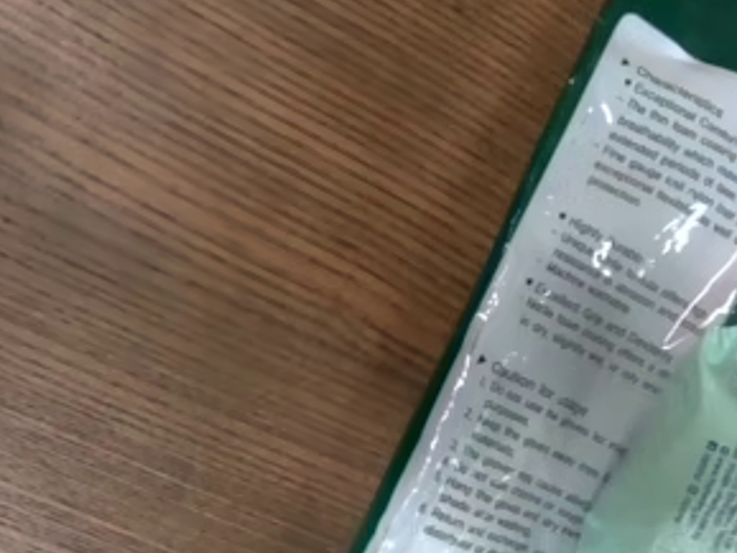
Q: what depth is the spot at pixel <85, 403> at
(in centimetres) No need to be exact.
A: 18 centimetres.
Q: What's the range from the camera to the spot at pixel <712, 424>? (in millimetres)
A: 150 millimetres.
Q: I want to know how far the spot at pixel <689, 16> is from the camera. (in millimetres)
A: 175 millimetres.
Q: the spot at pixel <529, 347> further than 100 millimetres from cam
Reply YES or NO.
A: YES.
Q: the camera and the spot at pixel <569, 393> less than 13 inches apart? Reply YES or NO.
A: YES.
